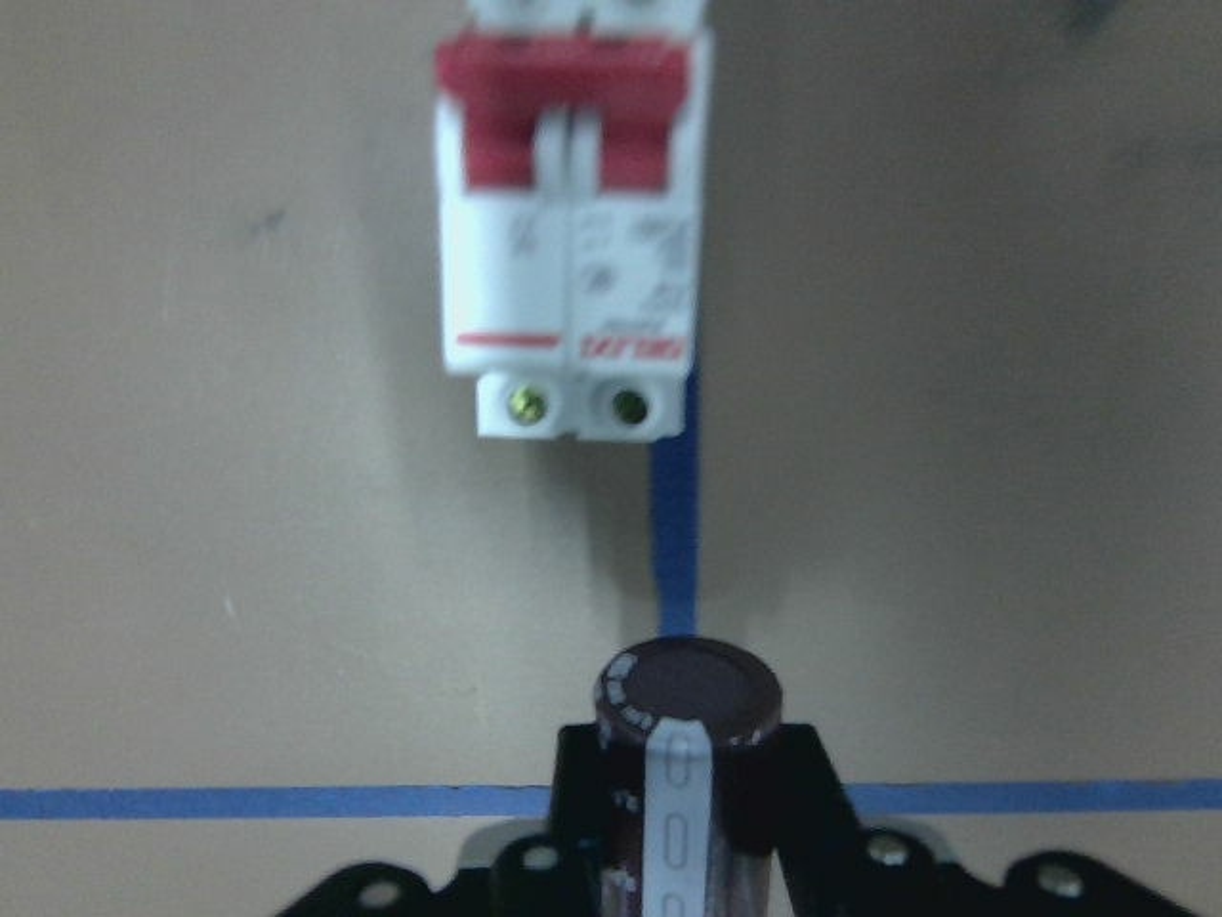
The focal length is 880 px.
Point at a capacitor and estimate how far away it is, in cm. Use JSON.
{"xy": [684, 705], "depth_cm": 14.2}
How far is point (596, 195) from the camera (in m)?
0.14
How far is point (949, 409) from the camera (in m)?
0.18
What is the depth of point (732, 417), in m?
0.19
